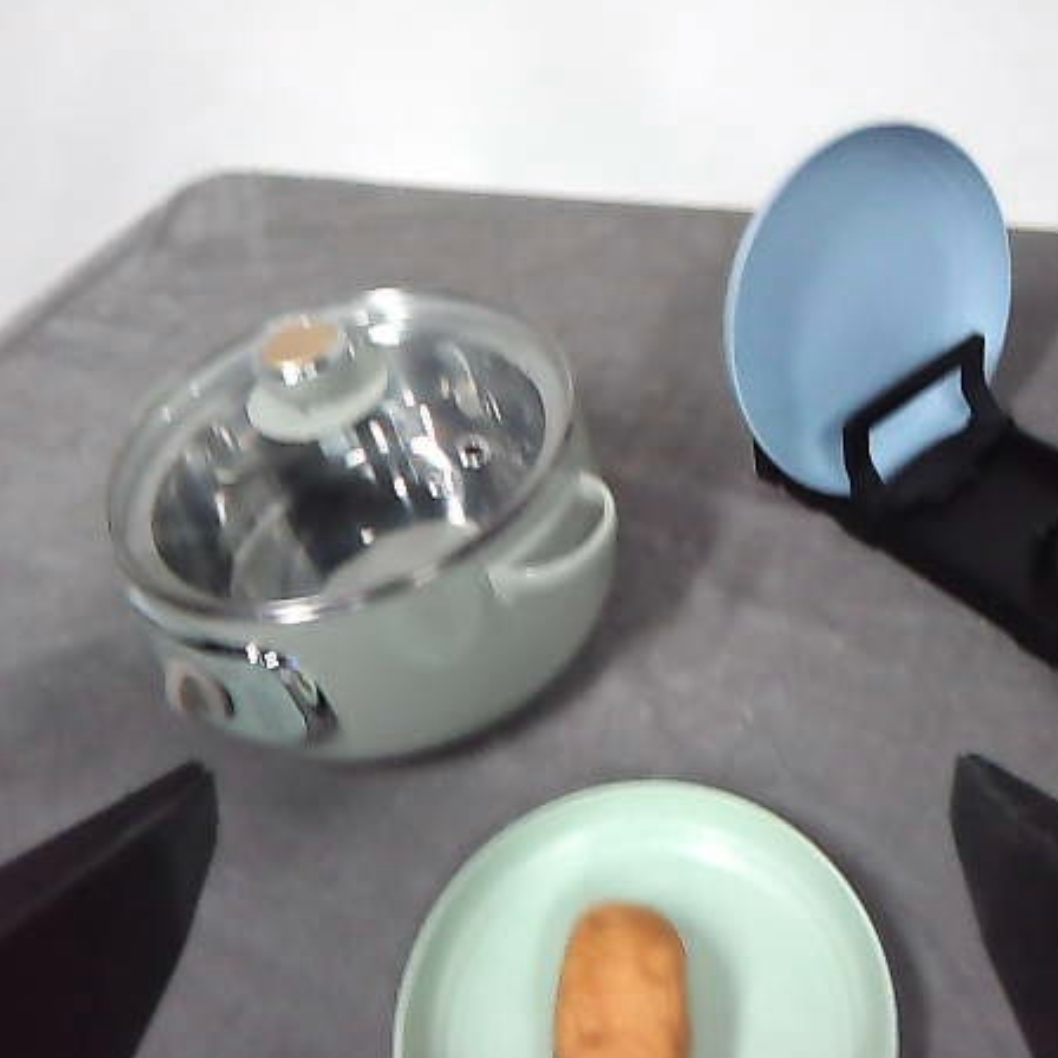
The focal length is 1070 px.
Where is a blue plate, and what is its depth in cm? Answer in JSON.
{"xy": [870, 294], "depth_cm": 60.2}
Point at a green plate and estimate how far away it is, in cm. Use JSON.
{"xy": [801, 943], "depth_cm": 45.1}
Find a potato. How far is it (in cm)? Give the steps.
Pixel: (624, 1004)
Edge pixels: (556, 1004), (688, 1004)
Apparent size = 688 − 556 = 132 px
Actual size ≈ 5.1 cm
Depth = focal length × actual size ÷ apparent size = 1070 × 5.1 ÷ 132 = 41.3 cm
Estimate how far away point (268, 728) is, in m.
0.508
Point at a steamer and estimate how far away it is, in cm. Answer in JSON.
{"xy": [379, 530], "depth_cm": 64.1}
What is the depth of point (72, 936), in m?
0.083
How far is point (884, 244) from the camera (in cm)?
59.5
